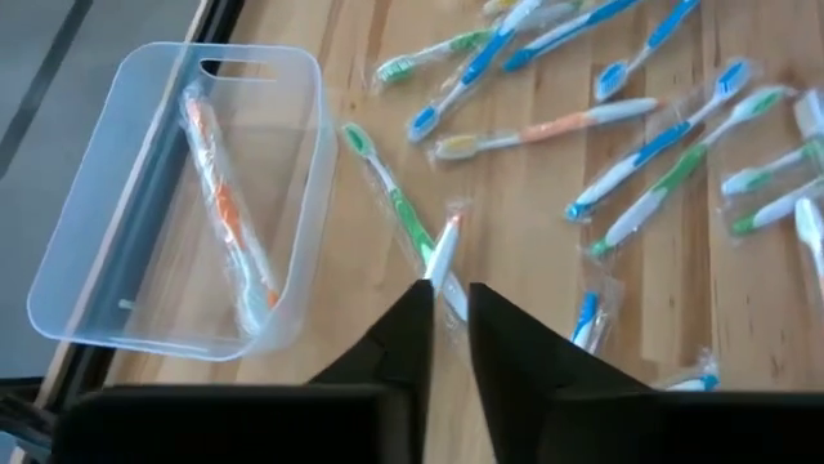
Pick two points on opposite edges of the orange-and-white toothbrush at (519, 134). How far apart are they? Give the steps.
Physical span: about 18.5 cm
Opposite edges: (430, 153), (662, 105)
Apparent span = sqrt((662 - 430)^2 + (153 - 105)^2) = 237 px
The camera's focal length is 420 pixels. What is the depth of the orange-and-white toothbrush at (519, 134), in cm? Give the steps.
Depth = focal length * physical span / apparent span = 420 * 18.5 / 237 = 32.8 cm
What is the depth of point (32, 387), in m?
0.290
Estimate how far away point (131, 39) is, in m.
1.530
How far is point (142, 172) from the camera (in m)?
0.314
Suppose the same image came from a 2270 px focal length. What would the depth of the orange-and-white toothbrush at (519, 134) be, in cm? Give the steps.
Depth = focal length * physical span / apparent span = 2270 * 18.5 / 237 = 177.2 cm
